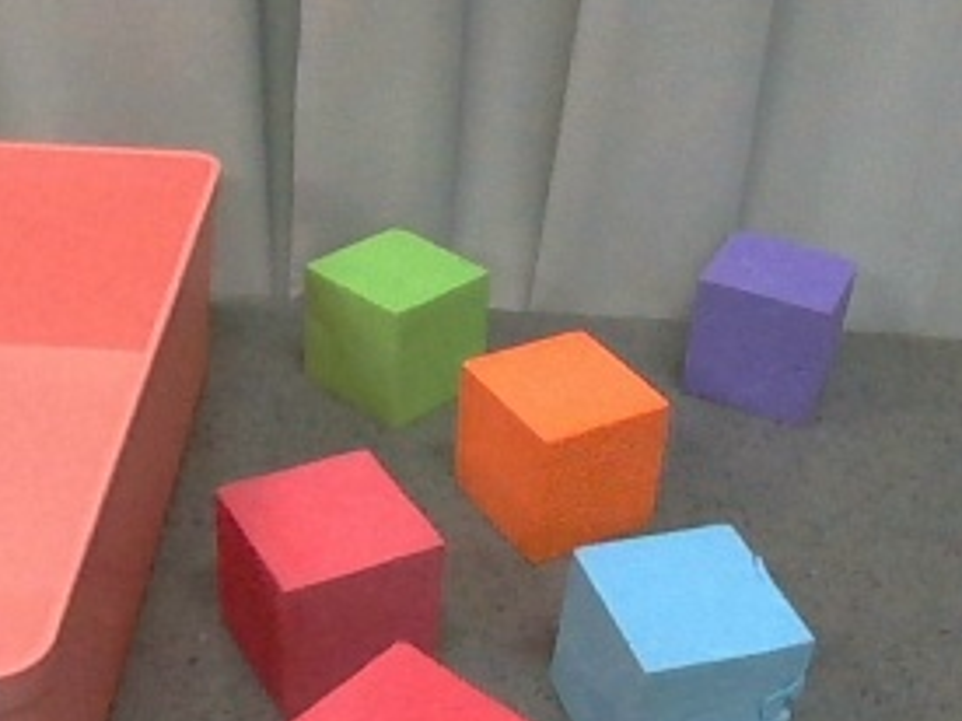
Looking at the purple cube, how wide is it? ~0.066 m.
